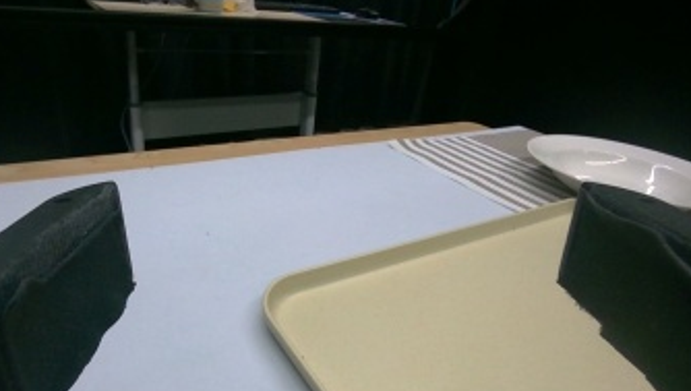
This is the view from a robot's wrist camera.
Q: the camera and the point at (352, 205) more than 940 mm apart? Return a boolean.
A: false
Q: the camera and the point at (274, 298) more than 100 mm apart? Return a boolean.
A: true
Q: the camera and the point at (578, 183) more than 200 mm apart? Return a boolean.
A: true
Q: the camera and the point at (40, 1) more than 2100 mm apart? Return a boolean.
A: false
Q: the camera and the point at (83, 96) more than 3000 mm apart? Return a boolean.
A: false
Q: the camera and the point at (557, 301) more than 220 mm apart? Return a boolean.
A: true
